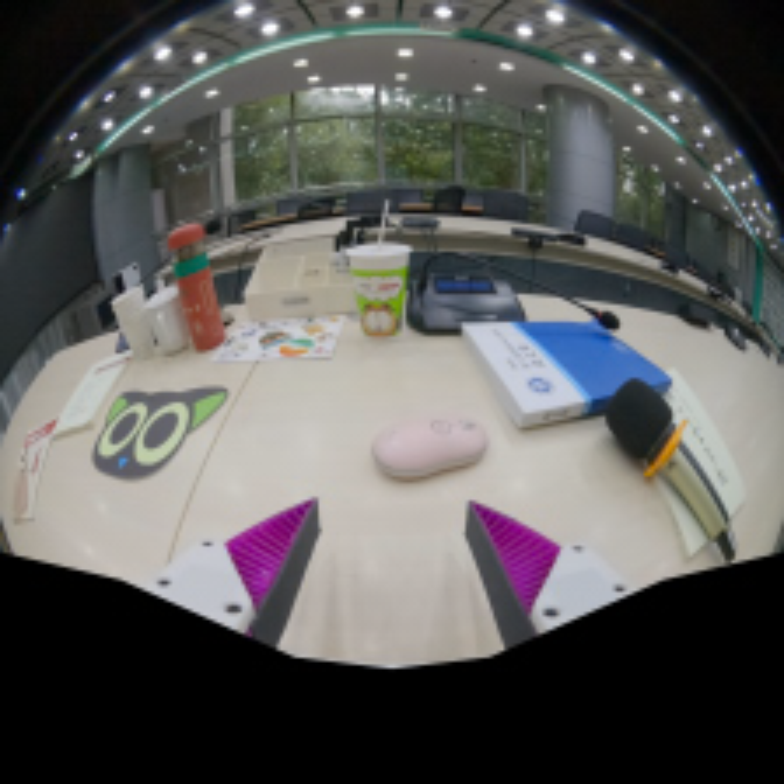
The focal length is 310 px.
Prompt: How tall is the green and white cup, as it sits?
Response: 0.132 metres

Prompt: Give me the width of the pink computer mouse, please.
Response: 0.049 metres

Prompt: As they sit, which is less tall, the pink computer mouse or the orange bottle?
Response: the pink computer mouse

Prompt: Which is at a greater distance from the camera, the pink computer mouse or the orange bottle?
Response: the orange bottle

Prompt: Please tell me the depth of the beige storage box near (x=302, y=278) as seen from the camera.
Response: 0.533 metres

